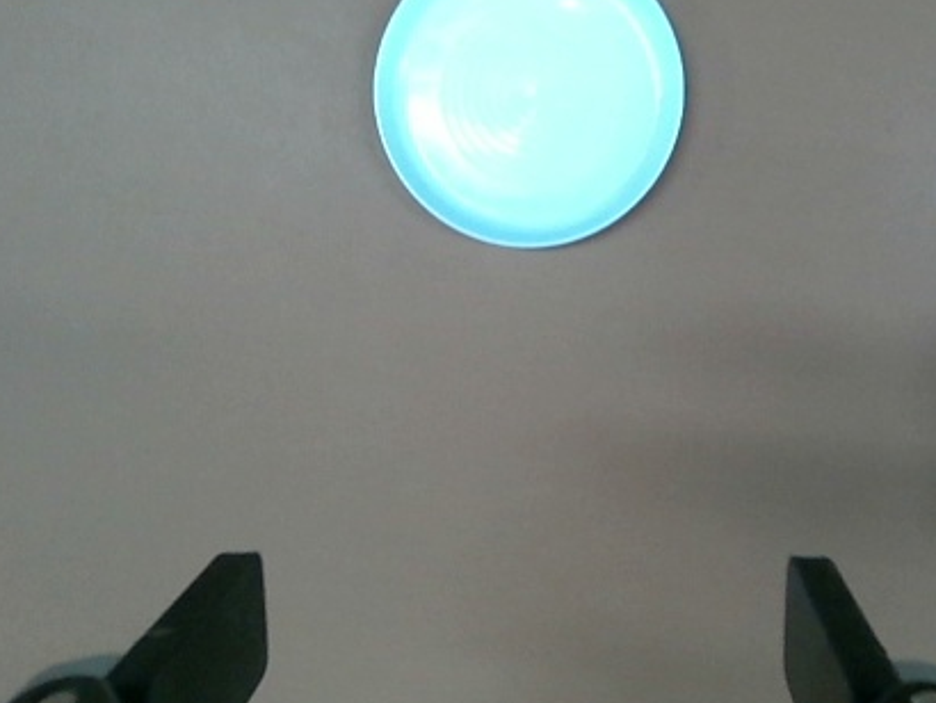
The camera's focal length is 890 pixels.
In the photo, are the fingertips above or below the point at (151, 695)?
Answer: Above.
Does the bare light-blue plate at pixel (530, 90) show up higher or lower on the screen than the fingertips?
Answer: Higher.
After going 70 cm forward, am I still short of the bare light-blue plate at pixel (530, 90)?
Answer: No.
